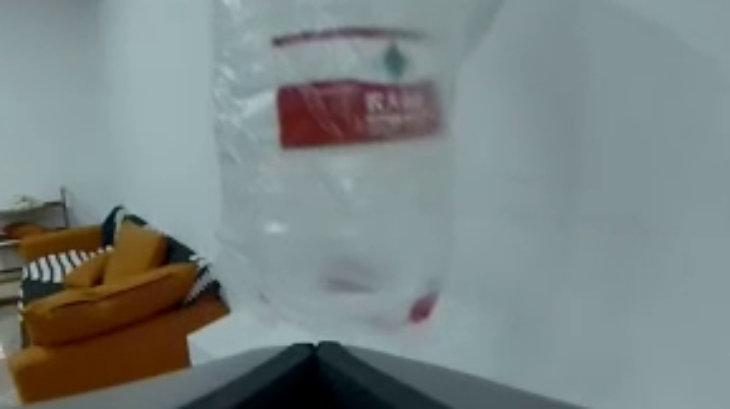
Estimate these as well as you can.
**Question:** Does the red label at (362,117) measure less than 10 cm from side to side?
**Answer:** Yes.

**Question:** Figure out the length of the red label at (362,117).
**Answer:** 15.2 cm, roughly.

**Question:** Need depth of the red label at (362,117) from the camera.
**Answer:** Estimated at 31.7 cm.

